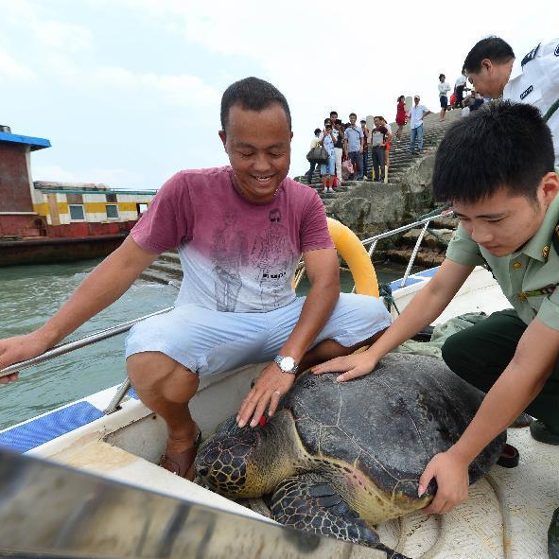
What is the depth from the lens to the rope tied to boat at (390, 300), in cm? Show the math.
Opposite edges: (383, 282), (394, 313)
True span parallel to the image plane ≈ 24.3 cm
Span in the image = √((394 − 383)² + (313 − 282)²) = 33 px
Focal length ≈ 420 px
Distance = focal length × true span ÷ span in the image = 420 × 24.3 ÷ 33 = 309.3 cm
